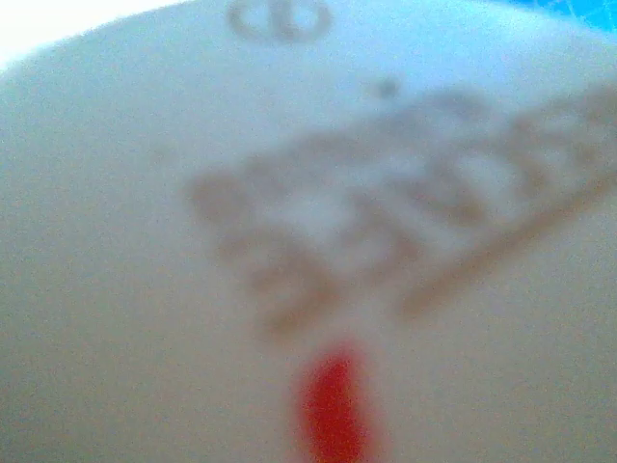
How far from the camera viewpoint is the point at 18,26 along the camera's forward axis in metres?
0.276
